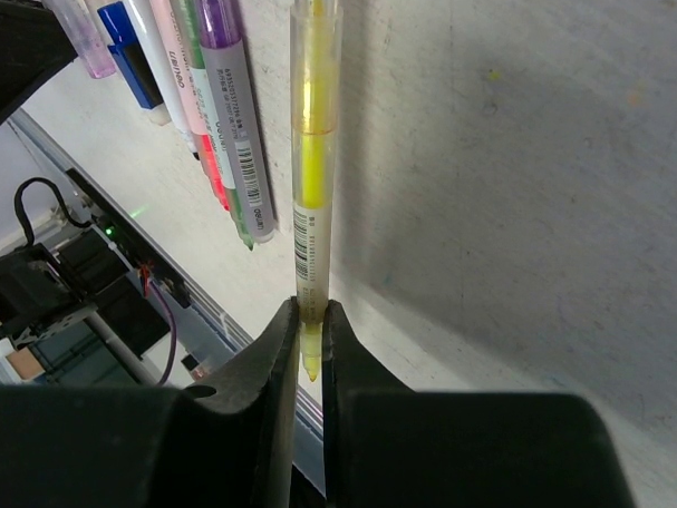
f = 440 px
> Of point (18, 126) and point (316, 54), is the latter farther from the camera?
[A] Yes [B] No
[B]
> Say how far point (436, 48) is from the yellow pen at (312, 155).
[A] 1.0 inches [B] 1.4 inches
[B]
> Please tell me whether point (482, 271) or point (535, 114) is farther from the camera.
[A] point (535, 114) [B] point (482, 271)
[B]
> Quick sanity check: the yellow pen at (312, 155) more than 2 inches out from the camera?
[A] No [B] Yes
[B]
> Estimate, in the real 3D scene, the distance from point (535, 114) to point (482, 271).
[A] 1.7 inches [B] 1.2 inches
[A]
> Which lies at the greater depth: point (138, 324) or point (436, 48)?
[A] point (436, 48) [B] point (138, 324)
[B]
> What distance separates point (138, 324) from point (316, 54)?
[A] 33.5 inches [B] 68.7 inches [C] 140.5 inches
[A]
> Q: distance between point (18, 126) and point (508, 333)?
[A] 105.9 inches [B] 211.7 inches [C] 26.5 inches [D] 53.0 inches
[C]
